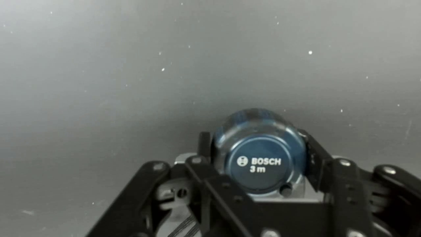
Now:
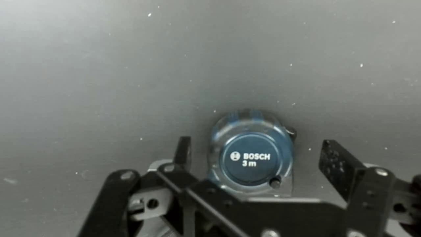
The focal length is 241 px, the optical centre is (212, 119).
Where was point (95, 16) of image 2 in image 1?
[113, 69]
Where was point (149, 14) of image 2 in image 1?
[163, 68]
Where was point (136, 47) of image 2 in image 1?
[151, 96]
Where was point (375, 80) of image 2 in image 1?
[353, 122]
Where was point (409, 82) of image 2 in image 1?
[380, 123]
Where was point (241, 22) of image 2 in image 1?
[244, 75]
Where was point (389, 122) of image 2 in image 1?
[364, 154]
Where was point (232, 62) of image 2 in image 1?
[236, 108]
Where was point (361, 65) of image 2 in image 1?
[342, 110]
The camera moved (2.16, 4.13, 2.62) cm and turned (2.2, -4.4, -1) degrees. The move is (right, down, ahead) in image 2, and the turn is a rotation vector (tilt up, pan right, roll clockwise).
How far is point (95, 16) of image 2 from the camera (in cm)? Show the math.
Same point in image 1: (113, 69)
Lens distortion: small
With the camera's turn undone = (113, 69) rotated by (-2.2, 4.4, 1) degrees = (135, 78)
Parallax in y = 78 - 16 = 62 px
Pixels from centre = 78 - 119 = -41 px
Depth = (focal length * move down - pixels from centre * move ahead) / parallax = (241 * 4.13 - (-41) * 2.62) / 62 = (995.33 - (-107.42)) / 62 = 1102.75 / 62 = 17.8 cm
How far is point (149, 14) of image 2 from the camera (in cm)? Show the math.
Same point in image 1: (163, 68)
Lens distortion: small
With the camera's turn undone = (163, 68) rotated by (-2.2, 4.4, 1) degrees = (183, 77)
Parallax in y = 77 - 14 = 63 px
Pixels from centre = 77 - 119 = -42 px
Depth = (focal length * move down - pixels from centre * move ahead) / parallax = (241 * 4.13 - (-42) * 2.62) / 63 = (995.33 - (-110.04)) / 63 = 1105.37 / 63 = 17.5 cm
